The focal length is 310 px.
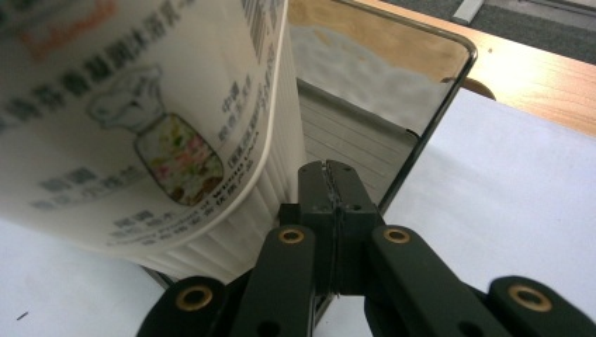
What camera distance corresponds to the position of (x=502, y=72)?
0.248 m

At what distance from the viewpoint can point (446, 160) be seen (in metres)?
0.192

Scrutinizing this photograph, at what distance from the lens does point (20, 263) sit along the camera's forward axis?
0.184 m

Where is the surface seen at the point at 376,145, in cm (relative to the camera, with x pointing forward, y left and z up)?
(20.1, -5.2, 1.5)

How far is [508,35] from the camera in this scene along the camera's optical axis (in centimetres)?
110.0

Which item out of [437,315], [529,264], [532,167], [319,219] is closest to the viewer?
[437,315]

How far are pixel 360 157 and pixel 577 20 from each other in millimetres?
1427

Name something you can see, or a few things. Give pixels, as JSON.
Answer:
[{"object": "cream bottle", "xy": [139, 106]}]

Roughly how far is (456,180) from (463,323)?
0.510ft

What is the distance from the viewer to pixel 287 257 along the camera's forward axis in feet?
0.211

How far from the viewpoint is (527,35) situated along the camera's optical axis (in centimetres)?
108.8

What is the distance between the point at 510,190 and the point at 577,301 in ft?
0.202

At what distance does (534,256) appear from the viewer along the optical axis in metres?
0.162

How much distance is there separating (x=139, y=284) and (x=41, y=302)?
5.6 cm

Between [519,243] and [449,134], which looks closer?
[519,243]

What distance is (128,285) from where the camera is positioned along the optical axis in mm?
172

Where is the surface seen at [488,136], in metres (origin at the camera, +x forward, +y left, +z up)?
(0.198, -0.125, 0.020)

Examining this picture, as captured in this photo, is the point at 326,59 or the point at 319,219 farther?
the point at 326,59
